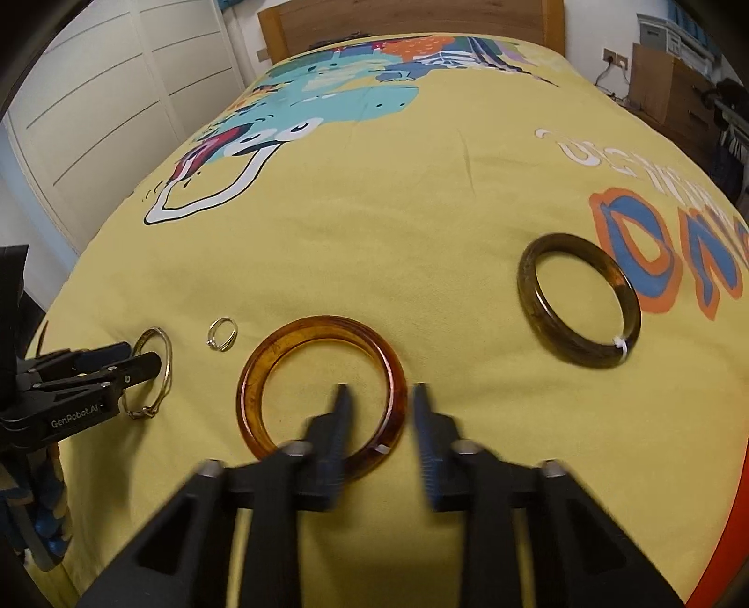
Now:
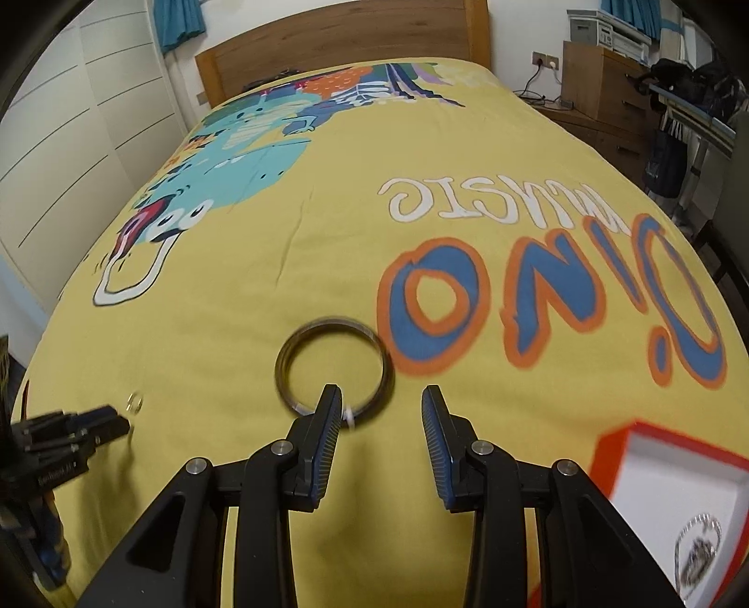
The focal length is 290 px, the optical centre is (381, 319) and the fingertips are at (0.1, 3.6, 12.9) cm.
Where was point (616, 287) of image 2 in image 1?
[743, 268]
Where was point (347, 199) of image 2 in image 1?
[507, 134]
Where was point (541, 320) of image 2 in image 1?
[712, 281]
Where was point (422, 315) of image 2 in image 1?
[640, 254]
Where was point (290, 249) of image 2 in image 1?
[472, 164]
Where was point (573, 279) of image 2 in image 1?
[721, 253]
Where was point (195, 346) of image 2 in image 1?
[350, 252]
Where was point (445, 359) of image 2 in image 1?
[668, 300]
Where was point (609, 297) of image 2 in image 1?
[742, 274]
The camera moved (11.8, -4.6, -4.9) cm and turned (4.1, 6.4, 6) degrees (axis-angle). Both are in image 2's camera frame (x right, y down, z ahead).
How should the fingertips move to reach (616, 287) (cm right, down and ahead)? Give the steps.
Match in image 1: (743, 268)
Lens distortion: too large to triangulate
Depth by eye ≈ 17.8 cm
Right of the camera ≈ 19.3 cm
Down from the camera ≈ -2.6 cm
Offset = (right, down, depth) - fingertips = (19.3, -2.6, 17.8) - (0.1, 3.6, 12.9) = (19.2, -6.2, 4.9) cm
Between the fingers? no
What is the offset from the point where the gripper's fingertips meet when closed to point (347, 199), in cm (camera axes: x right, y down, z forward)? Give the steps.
Match in image 1: (507, 134)
Lens distortion: too large to triangulate
Depth by eye ≈ 29.9 cm
Right of the camera ≈ -3.7 cm
Down from the camera ≈ -13.3 cm
Offset = (right, down, depth) - fingertips = (-3.7, -13.3, 29.9) - (0.1, 3.6, 12.9) = (-3.8, -16.9, 17.0) cm
Between the fingers? no
